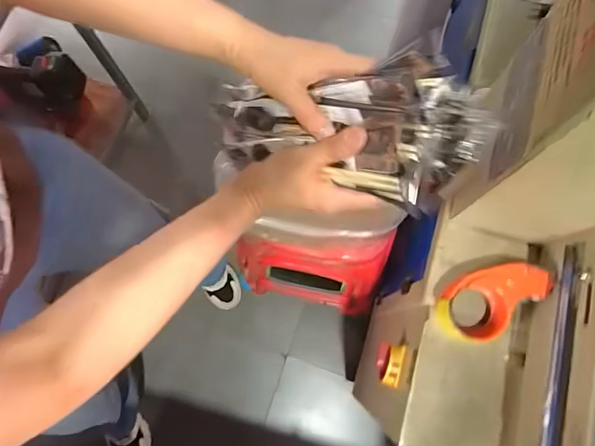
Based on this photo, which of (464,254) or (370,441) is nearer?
(464,254)

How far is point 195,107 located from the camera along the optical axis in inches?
51.35

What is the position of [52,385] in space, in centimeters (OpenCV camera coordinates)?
(-16.6, 11.0, 28.7)

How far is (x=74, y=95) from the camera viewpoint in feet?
3.65

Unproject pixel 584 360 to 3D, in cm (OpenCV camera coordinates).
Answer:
(33.4, 16.0, 49.5)

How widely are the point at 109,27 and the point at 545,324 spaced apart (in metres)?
0.62

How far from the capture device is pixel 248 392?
119.6 centimetres

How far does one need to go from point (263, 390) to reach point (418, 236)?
608mm

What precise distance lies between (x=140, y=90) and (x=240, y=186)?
1099mm

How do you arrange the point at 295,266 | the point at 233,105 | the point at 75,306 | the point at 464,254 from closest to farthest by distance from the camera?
the point at 75,306, the point at 233,105, the point at 464,254, the point at 295,266

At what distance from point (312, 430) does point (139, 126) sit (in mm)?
1055

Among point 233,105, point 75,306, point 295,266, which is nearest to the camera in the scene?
point 75,306

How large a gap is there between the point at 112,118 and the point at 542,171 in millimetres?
1206

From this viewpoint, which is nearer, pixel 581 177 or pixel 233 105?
pixel 233 105

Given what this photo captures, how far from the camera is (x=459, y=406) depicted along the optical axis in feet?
1.96

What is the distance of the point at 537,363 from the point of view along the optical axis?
1.891ft

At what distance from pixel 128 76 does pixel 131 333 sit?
45.65 inches

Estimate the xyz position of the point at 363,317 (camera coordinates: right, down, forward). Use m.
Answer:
(0.185, 0.266, 1.192)

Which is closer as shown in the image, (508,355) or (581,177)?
(581,177)

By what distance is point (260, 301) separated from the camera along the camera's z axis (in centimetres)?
127.6

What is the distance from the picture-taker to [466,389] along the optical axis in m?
0.60

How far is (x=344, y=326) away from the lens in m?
1.21

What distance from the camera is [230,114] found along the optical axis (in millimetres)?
420
